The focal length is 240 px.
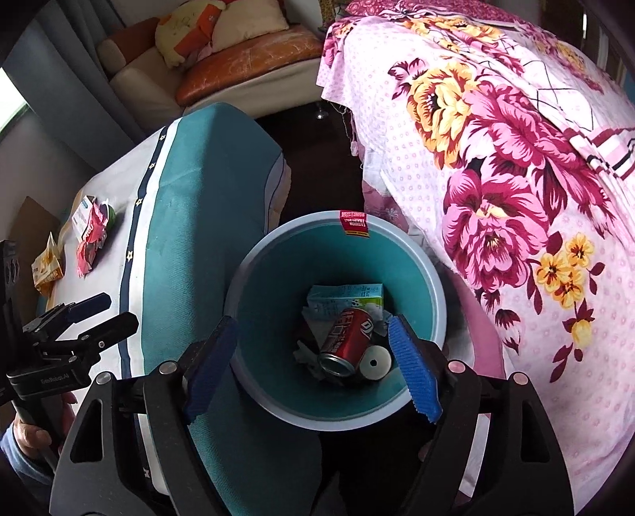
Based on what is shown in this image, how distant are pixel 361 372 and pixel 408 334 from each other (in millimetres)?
264

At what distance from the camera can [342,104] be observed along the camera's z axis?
17.59 inches

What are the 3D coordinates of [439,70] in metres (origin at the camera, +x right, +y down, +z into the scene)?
(0.141, -0.207, 0.185)

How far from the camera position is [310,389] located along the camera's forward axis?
309mm

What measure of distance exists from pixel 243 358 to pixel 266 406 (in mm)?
59

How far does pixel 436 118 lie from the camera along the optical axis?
0.20 metres

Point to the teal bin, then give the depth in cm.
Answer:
(246, 270), 27.2 cm

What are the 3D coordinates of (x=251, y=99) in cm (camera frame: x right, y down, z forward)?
(-25.5, -64.3, 82.7)

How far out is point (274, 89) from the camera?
815 mm

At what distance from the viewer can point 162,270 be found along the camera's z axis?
0.23 metres

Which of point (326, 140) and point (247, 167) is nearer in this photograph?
point (247, 167)

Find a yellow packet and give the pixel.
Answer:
[48,270]

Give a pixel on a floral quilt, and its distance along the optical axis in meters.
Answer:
[496,199], 0.150 meters

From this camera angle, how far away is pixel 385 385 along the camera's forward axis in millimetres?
276

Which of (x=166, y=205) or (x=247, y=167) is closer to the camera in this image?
(x=166, y=205)

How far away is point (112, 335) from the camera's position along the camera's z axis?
0.12 m

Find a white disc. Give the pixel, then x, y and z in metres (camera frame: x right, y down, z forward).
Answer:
[375, 363], at (0.093, 0.160, 0.330)

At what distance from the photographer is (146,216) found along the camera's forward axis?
273 millimetres

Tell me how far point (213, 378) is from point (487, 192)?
221mm

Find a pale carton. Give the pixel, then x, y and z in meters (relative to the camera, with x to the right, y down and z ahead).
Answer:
[345,302], at (0.050, 0.072, 0.371)

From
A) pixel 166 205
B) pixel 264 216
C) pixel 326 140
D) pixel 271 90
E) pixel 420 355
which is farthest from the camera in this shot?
pixel 326 140

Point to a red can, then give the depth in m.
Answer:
(349,337), 0.319 m

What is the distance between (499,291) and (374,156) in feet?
1.06
